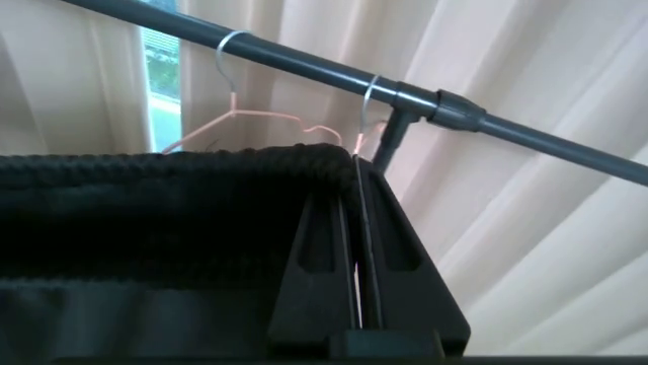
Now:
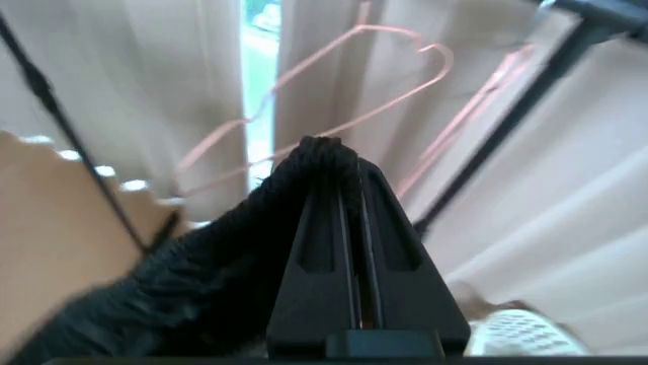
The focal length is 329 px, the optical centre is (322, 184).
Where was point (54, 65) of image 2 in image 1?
out of view
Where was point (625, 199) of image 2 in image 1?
[499, 241]
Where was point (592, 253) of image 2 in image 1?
[490, 293]
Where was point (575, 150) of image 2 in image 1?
[452, 203]
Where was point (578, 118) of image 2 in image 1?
[447, 176]
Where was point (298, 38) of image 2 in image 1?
[200, 118]
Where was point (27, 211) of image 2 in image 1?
out of view
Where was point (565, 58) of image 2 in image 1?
[393, 134]
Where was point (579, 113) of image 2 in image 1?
[447, 172]
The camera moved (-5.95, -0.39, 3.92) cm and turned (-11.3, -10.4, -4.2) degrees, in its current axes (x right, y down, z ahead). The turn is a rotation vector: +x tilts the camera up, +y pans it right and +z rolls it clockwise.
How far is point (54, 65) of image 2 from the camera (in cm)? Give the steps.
Same point in image 1: out of view, so can't triangulate
Estimated depth ≈ 88.9 cm
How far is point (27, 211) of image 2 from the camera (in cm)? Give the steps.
Same point in image 1: out of view, so can't triangulate
Estimated depth ≈ 126.7 cm
